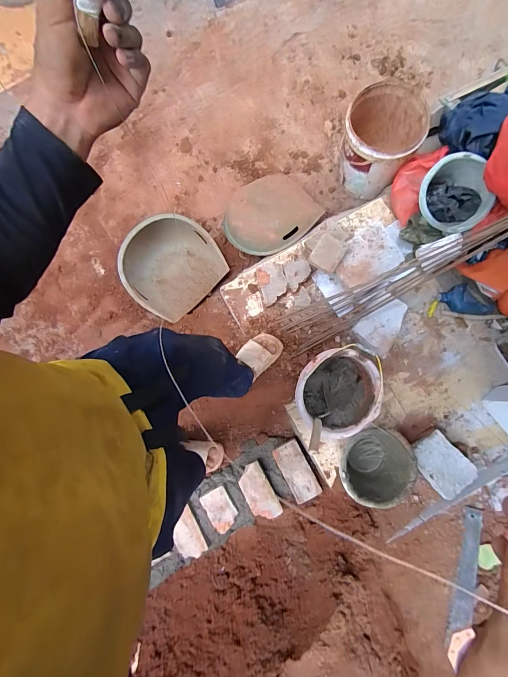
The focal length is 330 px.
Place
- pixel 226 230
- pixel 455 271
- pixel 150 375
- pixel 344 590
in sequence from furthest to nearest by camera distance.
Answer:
pixel 226 230 → pixel 455 271 → pixel 344 590 → pixel 150 375

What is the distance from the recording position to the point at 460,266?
4.117ft

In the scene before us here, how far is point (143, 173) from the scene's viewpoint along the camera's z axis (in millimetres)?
1637

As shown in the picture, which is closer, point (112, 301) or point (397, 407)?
point (397, 407)

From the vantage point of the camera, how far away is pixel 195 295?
1.546 meters

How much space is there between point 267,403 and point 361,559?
61.0 centimetres

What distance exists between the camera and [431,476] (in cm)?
114.4

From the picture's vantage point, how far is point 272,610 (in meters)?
1.081

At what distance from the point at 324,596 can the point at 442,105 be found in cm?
203.8

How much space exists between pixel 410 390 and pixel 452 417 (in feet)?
0.611

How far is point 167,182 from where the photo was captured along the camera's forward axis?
5.351ft

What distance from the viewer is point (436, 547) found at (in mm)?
1090

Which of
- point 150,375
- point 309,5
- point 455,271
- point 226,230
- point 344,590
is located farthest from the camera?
point 309,5

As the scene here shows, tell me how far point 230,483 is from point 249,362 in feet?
1.653

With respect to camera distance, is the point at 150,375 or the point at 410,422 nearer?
the point at 150,375

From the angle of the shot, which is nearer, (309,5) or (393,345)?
(393,345)

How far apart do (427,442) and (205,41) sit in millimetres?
2155

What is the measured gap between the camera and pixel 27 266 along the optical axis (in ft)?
1.225

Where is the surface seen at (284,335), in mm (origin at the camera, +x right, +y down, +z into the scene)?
(126, -11, 1305)

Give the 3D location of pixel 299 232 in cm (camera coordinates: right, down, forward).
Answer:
(19.4, -44.7, 136.8)

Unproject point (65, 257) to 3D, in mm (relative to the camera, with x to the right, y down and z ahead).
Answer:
(-896, -389, 1624)

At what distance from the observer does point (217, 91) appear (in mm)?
1629

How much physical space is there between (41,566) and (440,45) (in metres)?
2.524
